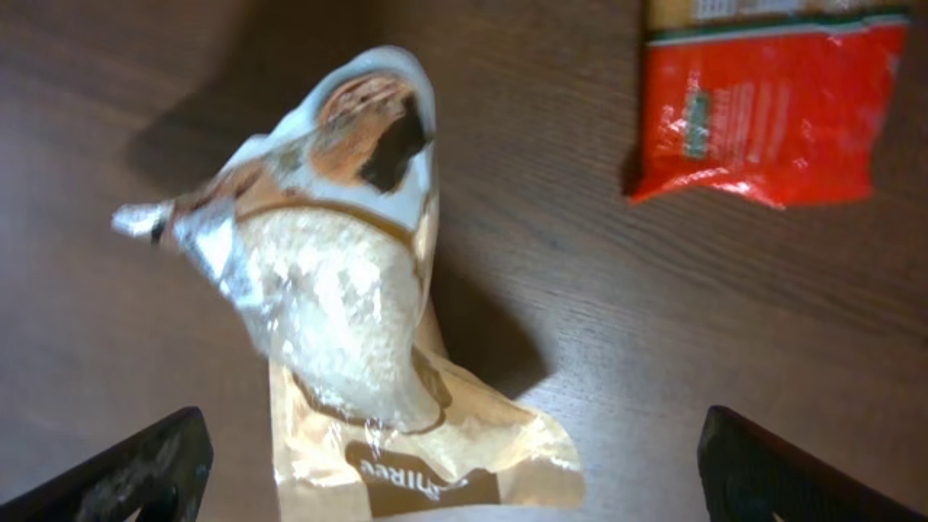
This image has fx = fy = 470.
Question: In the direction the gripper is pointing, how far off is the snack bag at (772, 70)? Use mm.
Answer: 102mm

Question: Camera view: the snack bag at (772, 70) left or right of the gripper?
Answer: Right

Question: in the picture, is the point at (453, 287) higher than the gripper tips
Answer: Yes

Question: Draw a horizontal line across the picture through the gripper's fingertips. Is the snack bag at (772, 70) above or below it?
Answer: Above

